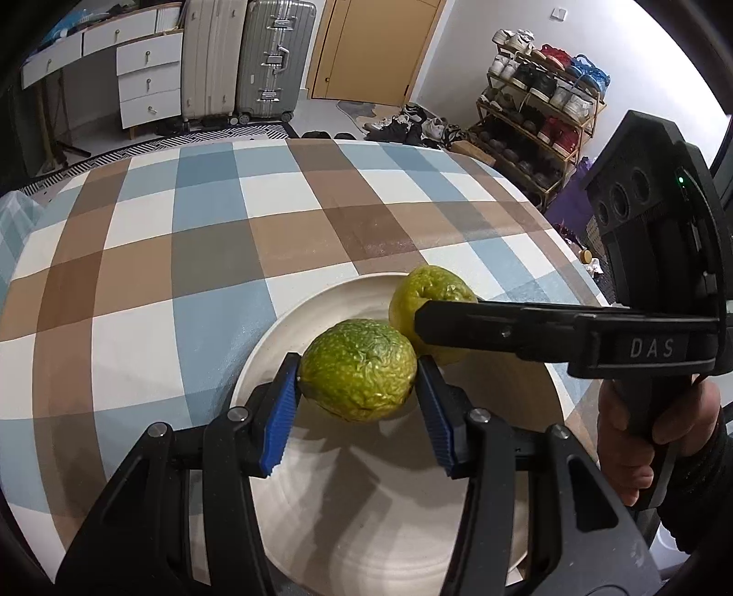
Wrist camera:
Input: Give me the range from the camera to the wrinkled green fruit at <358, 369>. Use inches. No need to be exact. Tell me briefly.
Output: About 4 inches.
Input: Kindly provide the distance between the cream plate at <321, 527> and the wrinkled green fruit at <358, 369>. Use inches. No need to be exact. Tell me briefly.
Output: That's roughly 3 inches.
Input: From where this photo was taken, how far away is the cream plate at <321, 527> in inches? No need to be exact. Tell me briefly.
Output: The camera is 4 inches from the cream plate at <321, 527>.
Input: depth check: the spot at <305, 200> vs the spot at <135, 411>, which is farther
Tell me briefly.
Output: The spot at <305, 200>.
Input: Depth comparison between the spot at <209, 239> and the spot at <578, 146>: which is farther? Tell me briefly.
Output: The spot at <578, 146> is more distant.
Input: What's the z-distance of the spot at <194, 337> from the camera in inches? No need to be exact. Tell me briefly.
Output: The camera is 6 inches from the spot at <194, 337>.
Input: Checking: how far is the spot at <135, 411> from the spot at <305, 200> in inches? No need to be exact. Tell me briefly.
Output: My estimate is 8 inches.
